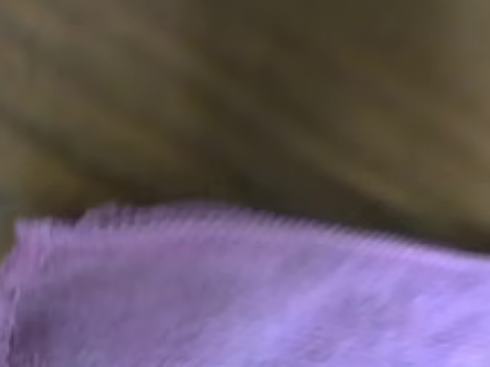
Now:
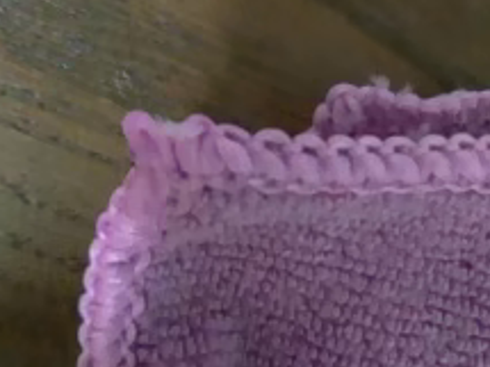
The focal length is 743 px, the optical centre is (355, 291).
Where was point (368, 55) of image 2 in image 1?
[98, 193]
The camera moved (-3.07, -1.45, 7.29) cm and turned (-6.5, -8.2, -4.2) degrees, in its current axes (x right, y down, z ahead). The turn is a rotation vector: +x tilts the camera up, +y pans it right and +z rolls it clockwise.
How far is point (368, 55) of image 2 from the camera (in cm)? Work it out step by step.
In image 1: (98, 193)
Lens distortion: small
With the camera's turn undone = (98, 193) rotated by (6.5, 8.2, 4.2) degrees = (219, 96)
Shift in x = 219 - 368 = -149 px
Pixels from centre = 219 - 355 = -136 px
Depth = (focal length * move right - pixels from centre * move ahead) / shift = (743 * (-3.07) - (-136) * 7.29) / (-149) = (-2281.01 - (-991.44)) / (-149) = -1289.57 / (-149) = 8.7 cm
